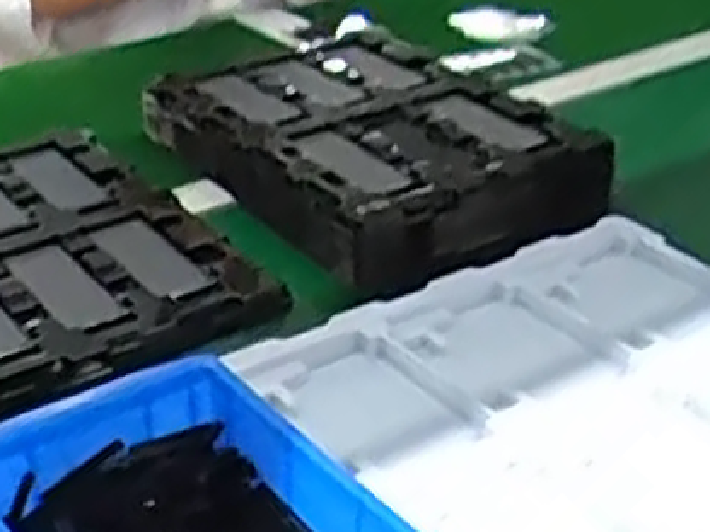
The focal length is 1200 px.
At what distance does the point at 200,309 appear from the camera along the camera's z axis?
2.258 ft

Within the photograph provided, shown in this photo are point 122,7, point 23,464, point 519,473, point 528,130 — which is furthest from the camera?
point 122,7

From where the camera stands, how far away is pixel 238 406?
0.536 m

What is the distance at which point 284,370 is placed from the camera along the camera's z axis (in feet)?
2.107

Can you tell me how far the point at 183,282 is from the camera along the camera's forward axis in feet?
2.360

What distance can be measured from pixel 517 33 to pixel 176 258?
61.2 cm

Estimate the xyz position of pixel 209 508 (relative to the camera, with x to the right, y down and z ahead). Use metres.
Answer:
(-0.064, 0.107, 0.523)

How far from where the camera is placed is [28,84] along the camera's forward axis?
3.342 ft

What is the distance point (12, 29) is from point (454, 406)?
0.801m

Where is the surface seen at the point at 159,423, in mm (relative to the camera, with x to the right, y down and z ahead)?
(-89, 72, 542)

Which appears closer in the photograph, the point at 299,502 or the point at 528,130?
the point at 299,502

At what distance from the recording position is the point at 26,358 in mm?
630

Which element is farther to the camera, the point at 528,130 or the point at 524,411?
the point at 528,130

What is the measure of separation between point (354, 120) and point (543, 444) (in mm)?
365

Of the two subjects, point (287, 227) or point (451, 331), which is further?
point (287, 227)

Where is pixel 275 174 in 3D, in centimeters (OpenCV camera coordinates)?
(-5.3, -6.1, 79.9)

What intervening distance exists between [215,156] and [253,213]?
0.185 ft

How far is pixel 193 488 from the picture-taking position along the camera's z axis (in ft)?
1.741

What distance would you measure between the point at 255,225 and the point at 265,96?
0.166 metres

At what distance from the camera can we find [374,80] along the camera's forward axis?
96.5cm

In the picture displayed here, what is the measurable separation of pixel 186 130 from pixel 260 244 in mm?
143

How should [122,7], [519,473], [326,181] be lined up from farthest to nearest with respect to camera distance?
1. [122,7]
2. [326,181]
3. [519,473]

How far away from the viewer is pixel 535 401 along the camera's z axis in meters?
0.627
